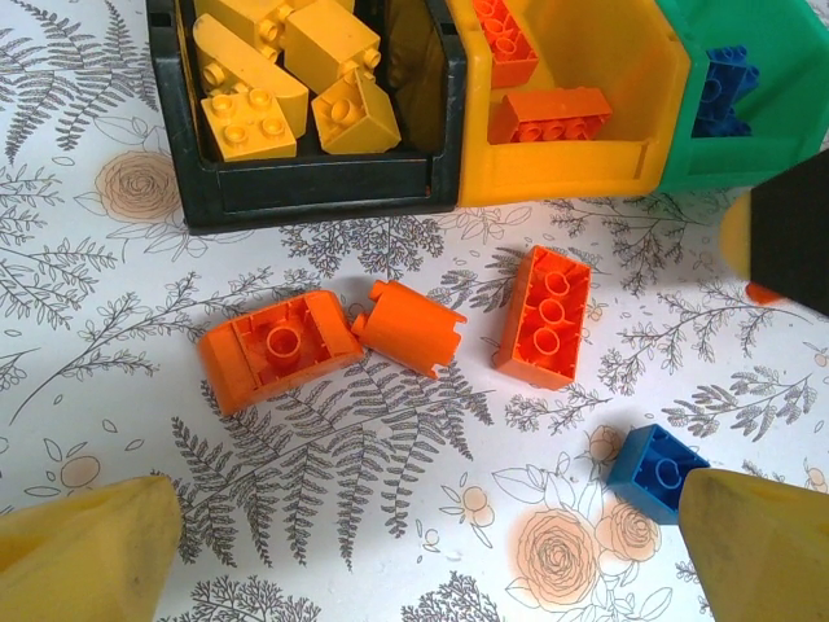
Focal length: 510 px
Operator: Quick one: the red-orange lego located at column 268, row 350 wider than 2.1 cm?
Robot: Yes.
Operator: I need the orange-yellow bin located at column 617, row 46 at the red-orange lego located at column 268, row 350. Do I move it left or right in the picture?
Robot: Left.
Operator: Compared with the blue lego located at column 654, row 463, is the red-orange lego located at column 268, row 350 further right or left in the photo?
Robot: Left.
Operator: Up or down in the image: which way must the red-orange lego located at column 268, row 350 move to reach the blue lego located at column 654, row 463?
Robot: Down.
